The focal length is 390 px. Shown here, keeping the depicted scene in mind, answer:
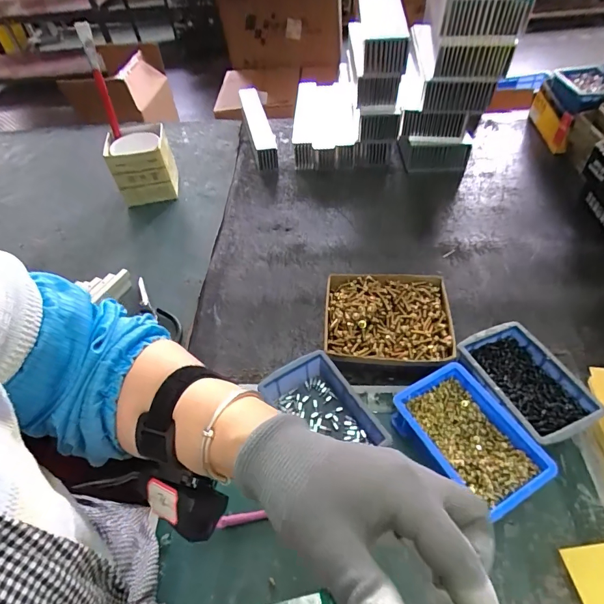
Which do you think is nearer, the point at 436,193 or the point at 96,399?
the point at 96,399

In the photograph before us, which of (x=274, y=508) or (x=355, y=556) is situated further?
(x=274, y=508)

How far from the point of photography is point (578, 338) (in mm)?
552

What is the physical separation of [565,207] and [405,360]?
1.720 feet

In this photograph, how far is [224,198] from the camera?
31.66 inches

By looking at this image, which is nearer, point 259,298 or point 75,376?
point 75,376

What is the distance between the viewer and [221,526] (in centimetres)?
41.8

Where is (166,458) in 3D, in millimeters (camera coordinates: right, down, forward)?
(-92, 106, 267)

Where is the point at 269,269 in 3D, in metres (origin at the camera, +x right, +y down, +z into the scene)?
(-0.055, -0.054, 0.658)

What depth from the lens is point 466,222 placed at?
2.408ft

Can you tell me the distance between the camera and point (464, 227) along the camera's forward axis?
28.56 inches

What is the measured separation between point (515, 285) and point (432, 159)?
39.2 cm

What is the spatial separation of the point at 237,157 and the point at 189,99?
184.5 cm

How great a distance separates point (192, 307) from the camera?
0.638 m

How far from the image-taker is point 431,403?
46.1cm

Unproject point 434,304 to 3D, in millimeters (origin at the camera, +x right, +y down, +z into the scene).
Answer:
(186, 4, 554)

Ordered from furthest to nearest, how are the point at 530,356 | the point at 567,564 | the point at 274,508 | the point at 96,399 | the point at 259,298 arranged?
the point at 259,298 > the point at 530,356 > the point at 567,564 > the point at 96,399 > the point at 274,508

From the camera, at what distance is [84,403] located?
0.905 ft

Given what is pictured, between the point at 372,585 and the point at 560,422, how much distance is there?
14.55 inches

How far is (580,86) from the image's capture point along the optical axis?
2.967 feet

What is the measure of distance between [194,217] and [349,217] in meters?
0.301

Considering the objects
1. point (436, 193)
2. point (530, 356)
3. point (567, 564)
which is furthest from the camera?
point (436, 193)

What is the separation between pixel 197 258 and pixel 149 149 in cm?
23.2
